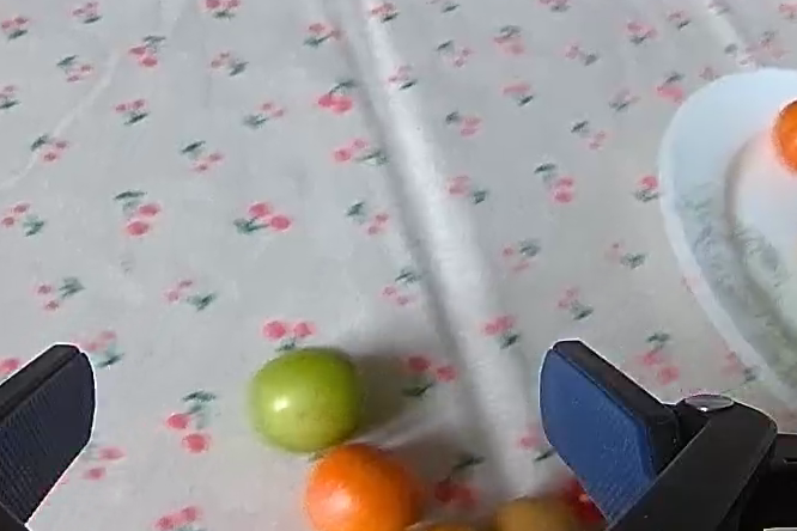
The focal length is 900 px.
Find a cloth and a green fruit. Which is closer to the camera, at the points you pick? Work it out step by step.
Cloth: at (195, 156), depth ≈ 31.0 cm
Green fruit: at (302, 394), depth ≈ 22.7 cm
Comparison: 22.7 < 31.0
Closer to the camera: green fruit
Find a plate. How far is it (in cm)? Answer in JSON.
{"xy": [734, 205], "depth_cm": 32.3}
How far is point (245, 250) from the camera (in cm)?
28.6
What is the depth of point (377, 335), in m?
0.27
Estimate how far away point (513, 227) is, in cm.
30.8
